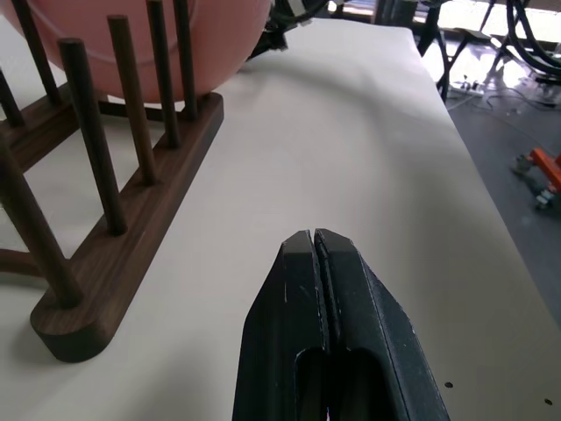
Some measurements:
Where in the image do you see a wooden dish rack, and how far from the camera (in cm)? <131, 238>, 15 centimetres
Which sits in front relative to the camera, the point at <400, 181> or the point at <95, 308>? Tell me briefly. Pretty sure it's the point at <95, 308>.
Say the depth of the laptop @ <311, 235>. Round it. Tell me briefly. I don't see a laptop.
